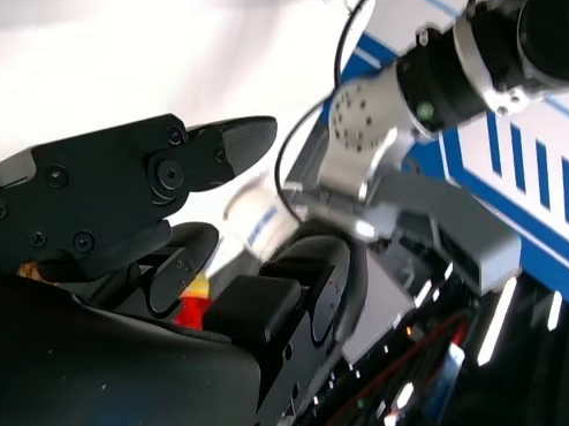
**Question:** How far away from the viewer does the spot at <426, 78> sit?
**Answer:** Depth: 373 millimeters.

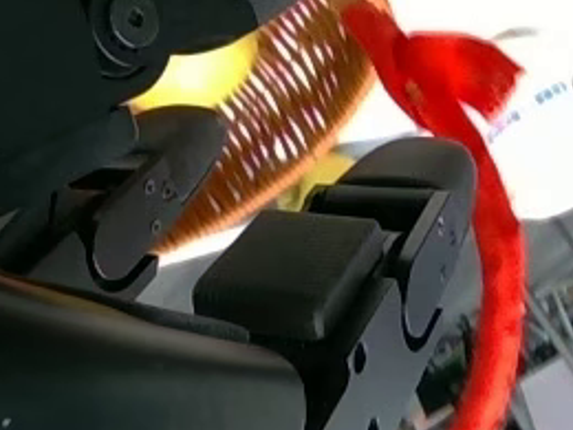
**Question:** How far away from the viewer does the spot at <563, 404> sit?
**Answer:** Depth: 1340 millimeters.

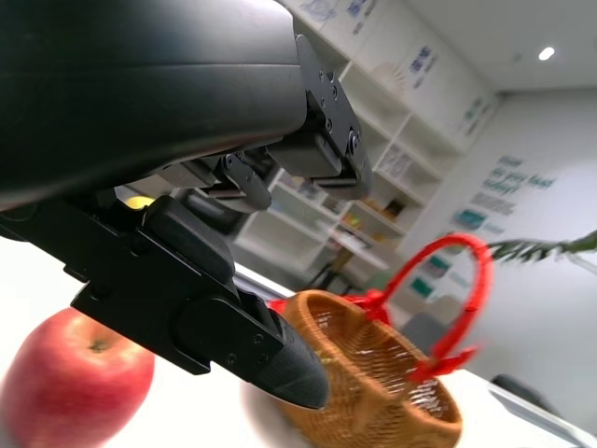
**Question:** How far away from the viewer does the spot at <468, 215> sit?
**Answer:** Depth: 3481 millimeters.

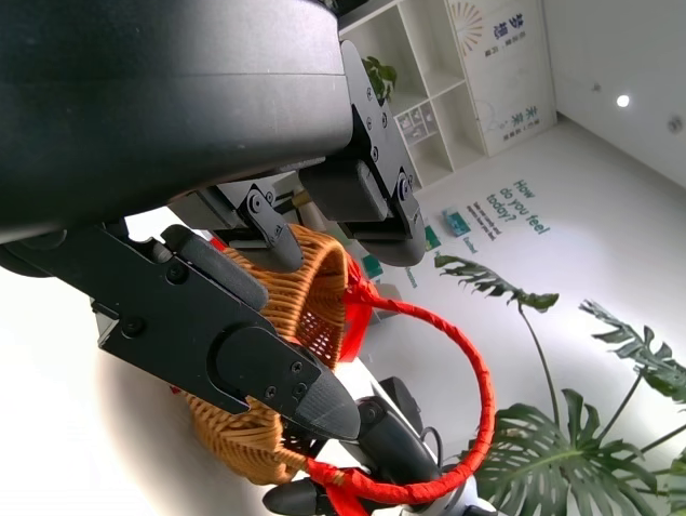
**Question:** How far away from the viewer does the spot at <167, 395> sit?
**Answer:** Depth: 314 millimeters.

